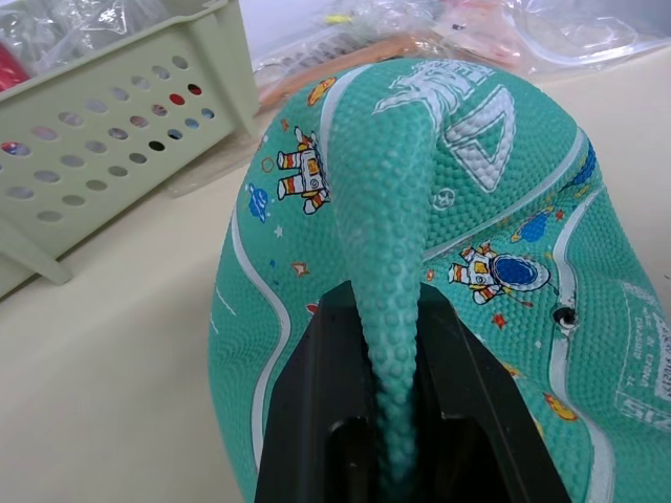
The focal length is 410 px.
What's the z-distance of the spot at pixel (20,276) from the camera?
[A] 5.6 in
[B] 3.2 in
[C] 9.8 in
C
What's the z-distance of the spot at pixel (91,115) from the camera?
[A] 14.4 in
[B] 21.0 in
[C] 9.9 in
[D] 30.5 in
C
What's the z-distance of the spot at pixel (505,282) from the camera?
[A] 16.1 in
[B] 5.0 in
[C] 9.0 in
B
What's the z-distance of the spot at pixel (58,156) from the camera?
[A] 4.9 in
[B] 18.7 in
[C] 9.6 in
C
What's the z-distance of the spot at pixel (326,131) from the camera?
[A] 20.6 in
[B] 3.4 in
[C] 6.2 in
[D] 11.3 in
B
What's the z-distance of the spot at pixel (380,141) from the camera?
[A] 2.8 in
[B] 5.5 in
A
